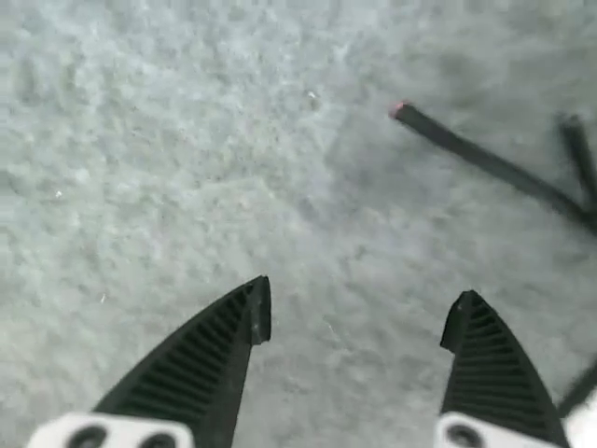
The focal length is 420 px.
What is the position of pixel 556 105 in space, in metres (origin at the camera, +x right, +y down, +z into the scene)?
(0.080, -0.038, 0.135)

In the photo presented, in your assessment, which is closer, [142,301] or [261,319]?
[261,319]

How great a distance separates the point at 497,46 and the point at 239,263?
0.376ft

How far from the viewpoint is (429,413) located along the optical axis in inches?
7.68

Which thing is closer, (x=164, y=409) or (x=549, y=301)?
(x=164, y=409)

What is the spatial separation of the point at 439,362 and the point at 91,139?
0.532ft

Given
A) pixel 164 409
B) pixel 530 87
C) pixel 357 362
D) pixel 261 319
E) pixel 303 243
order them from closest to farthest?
pixel 164 409
pixel 261 319
pixel 530 87
pixel 303 243
pixel 357 362

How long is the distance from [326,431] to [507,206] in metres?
0.13

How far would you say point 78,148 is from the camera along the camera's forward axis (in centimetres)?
14.5

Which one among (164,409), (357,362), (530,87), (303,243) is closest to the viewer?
(164,409)

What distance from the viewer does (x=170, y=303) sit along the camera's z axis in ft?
0.57

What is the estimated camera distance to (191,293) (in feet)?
0.56

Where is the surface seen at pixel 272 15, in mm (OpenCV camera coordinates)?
(-10, -63, 126)

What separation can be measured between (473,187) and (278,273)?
0.08 m

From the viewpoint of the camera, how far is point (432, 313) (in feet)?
0.56

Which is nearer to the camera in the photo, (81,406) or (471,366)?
(471,366)

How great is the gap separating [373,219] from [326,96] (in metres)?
0.05

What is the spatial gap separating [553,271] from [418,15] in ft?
0.35

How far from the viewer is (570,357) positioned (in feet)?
0.59

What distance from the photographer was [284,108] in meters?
0.14

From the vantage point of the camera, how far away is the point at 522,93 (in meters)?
0.13

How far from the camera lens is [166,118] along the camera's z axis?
14.0 centimetres

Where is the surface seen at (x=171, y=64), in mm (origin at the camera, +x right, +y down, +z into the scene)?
(-43, -50, 133)
